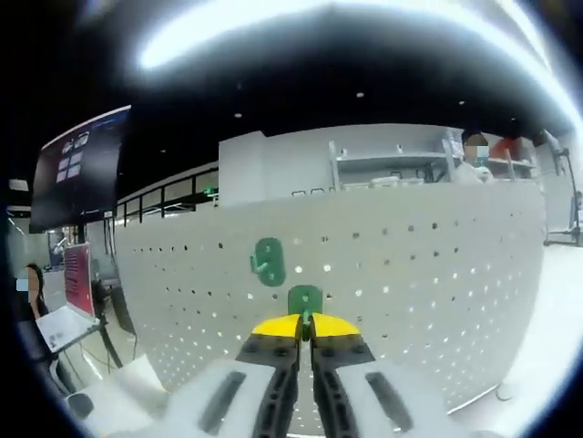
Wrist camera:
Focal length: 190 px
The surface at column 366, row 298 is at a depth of 0.16 m.
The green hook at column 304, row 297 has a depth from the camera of 0.13 m.
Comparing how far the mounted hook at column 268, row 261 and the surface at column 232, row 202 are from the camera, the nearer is the mounted hook at column 268, row 261.
